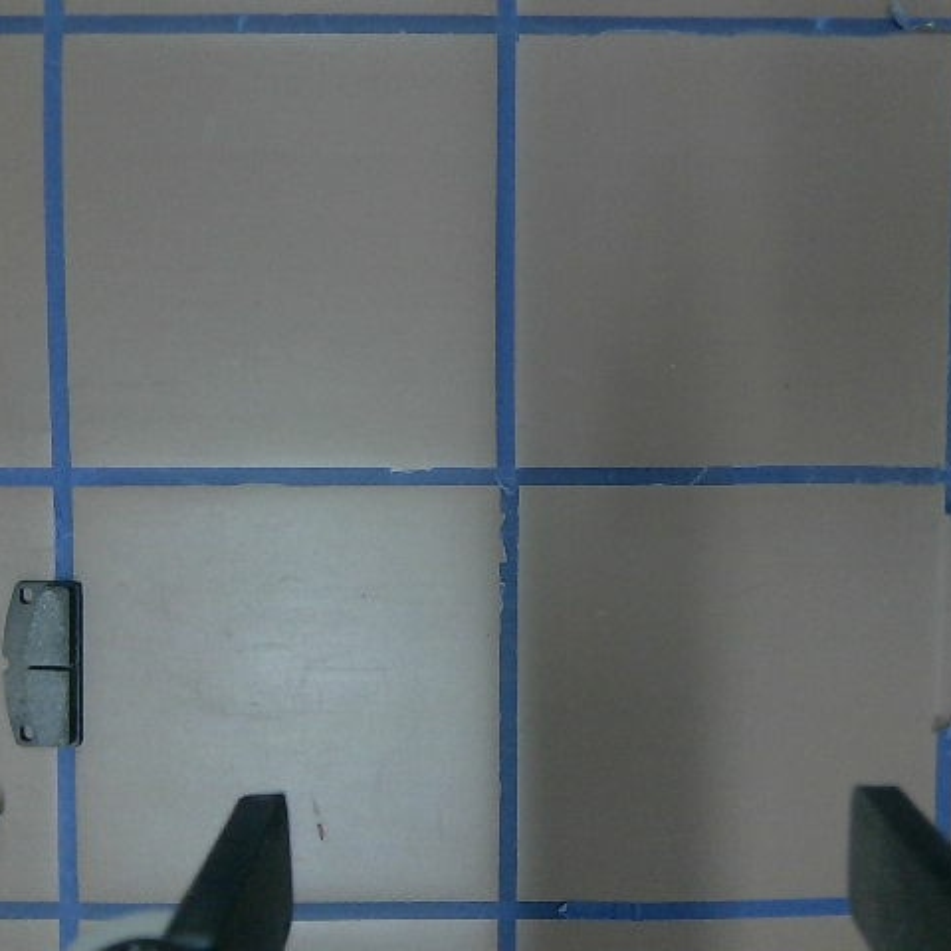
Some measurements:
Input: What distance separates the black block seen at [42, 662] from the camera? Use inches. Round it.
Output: 19 inches
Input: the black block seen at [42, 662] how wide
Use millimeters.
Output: 43 millimeters
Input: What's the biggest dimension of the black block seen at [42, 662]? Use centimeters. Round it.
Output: 9 centimeters
